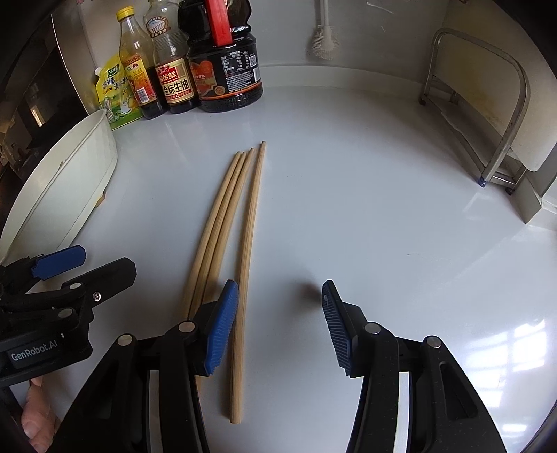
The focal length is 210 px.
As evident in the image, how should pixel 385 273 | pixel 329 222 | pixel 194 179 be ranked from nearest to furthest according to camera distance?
pixel 385 273
pixel 329 222
pixel 194 179

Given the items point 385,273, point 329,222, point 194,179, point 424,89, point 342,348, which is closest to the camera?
point 342,348

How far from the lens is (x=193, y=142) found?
23.1cm

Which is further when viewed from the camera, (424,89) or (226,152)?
(424,89)

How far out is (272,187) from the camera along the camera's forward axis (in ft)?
0.579

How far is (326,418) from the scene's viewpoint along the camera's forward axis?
8.8 centimetres

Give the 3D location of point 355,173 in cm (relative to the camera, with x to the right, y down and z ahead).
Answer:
(6.9, -5.8, 18.0)

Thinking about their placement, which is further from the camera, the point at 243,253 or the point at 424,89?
the point at 424,89

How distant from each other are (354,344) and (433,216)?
0.473ft

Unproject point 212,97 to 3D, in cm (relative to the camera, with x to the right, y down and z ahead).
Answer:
(-9.5, -19.8, 24.4)

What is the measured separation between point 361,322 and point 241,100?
0.997 feet

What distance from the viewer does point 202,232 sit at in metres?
0.159

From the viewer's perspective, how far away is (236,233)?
0.155 m

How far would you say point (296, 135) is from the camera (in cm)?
21.7

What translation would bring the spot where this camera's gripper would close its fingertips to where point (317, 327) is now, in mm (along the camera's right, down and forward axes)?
(21, 17, -11)

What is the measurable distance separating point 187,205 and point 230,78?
19.0 centimetres

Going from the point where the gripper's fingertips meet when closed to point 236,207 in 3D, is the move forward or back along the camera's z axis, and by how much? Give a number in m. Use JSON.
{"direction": "forward", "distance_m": 0.038}

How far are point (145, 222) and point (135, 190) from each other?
62 mm

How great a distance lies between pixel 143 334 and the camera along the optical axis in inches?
4.67

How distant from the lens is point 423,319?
0.364 ft

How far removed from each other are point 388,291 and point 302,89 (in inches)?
12.91

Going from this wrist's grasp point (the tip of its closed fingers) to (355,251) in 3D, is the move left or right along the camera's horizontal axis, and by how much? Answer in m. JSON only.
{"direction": "right", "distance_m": 0.051}

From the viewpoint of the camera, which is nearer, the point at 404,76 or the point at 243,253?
the point at 243,253

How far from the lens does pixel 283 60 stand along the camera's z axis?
0.272 m

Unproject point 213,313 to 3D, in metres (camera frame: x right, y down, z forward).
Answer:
(-0.030, 0.034, 0.089)

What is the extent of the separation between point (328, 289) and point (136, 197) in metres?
0.210

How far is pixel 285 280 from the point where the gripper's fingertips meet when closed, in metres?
0.011
